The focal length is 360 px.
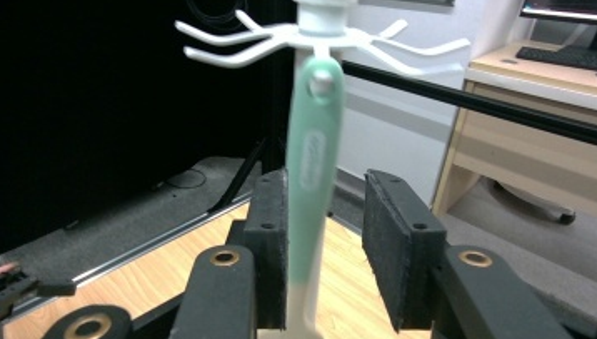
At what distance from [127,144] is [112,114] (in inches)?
5.82

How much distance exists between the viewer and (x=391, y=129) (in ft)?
5.25

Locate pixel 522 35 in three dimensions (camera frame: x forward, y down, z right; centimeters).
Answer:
(165.7, -60.8, 102.2)

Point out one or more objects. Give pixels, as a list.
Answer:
- green-handled spatula (309,177)

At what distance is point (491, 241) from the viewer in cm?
158.1

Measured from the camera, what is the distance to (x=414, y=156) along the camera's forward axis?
1.57 metres

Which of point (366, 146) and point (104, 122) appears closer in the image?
point (104, 122)

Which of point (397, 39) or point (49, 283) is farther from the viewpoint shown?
point (397, 39)

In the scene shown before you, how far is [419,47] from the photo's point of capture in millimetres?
1378

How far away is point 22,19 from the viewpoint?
41.88 inches

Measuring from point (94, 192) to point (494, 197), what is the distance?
1890 mm

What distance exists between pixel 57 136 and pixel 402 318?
1476 millimetres

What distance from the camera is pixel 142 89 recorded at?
144.3 cm

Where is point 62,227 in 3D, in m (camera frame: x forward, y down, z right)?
(1.410, 0.230, -0.930)

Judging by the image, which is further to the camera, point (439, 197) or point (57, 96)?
point (439, 197)

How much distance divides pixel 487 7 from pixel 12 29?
1.48 m

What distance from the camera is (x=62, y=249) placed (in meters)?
1.40

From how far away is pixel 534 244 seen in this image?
5.168 feet
